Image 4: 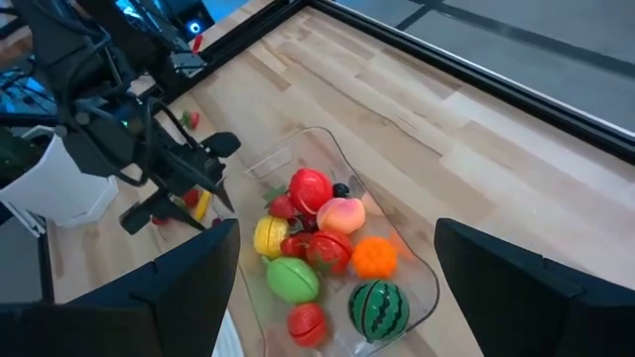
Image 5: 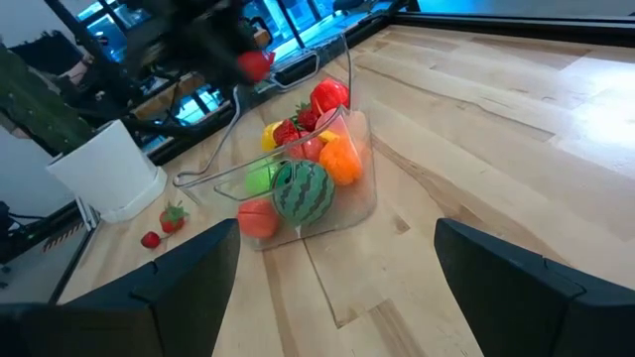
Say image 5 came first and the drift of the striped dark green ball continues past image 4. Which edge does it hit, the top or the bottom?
The bottom
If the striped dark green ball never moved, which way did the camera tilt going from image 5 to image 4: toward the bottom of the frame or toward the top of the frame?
Toward the top of the frame
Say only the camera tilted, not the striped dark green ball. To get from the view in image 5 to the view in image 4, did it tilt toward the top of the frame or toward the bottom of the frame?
Toward the top of the frame
